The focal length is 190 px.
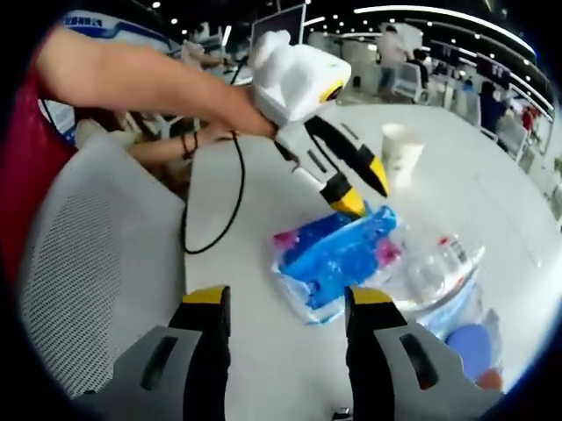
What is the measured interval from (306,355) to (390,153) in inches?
10.65

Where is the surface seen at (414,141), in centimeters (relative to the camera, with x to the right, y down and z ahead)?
(20.1, -10.1, 22.5)

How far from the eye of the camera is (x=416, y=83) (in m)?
1.56

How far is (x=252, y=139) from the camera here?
0.41 m

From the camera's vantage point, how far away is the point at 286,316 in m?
0.16

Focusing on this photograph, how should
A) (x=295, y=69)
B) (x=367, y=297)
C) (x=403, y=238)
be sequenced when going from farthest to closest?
(x=403, y=238), (x=295, y=69), (x=367, y=297)

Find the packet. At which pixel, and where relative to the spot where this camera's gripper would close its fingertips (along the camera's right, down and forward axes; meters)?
(339, 254), offset (0.043, -0.008, 0.048)

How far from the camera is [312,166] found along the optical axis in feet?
0.55

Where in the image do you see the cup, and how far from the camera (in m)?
[403,153], 0.216 m

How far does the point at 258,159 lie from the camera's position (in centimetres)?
34.9

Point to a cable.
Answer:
(231, 222)

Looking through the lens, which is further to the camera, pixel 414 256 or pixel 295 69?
pixel 414 256

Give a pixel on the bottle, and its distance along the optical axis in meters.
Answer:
[434,264], 0.123 meters

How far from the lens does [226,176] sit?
32.1 centimetres

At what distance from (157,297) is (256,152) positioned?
1.037 ft

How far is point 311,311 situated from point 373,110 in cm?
62.8

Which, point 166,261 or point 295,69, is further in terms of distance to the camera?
point 166,261

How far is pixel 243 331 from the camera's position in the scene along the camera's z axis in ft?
0.48

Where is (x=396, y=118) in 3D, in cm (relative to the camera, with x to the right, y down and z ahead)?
(35.3, -27.9, 46.5)

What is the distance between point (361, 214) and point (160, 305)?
24.8cm

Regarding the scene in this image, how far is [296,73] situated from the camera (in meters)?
0.11
